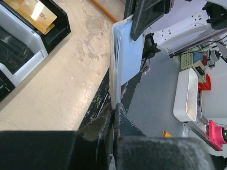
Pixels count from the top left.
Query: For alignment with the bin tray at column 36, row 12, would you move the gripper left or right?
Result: left
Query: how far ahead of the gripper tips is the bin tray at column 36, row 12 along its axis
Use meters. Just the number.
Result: 0.350
